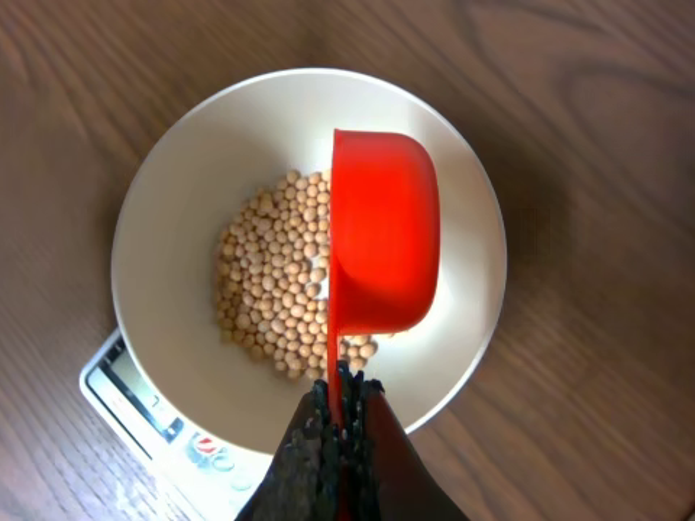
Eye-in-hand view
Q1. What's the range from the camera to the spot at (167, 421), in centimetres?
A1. It's roughly 27.2 cm from the lens.

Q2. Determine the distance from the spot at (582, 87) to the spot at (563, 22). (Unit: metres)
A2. The distance is about 0.048 m.

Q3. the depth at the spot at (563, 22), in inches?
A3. I'd estimate 12.4 in.

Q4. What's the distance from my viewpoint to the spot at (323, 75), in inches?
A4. About 8.3 in from the camera.

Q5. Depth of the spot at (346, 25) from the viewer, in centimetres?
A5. Maybe 32.6 cm.

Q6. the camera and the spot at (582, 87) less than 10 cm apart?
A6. No

